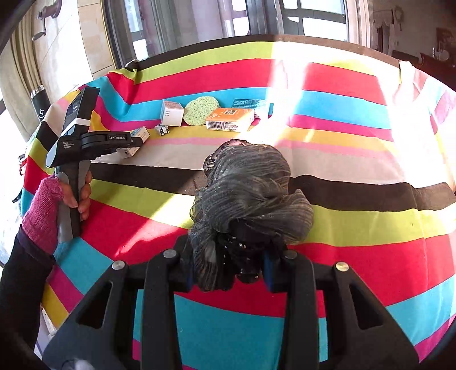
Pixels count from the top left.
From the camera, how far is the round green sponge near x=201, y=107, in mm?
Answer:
The depth is 337mm.
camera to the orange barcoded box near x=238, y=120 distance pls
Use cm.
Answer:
The depth is 27.7cm.
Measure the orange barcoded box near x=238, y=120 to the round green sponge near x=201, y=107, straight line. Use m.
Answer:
Estimated: 0.106m.
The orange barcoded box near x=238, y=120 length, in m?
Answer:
My estimate is 0.080m.
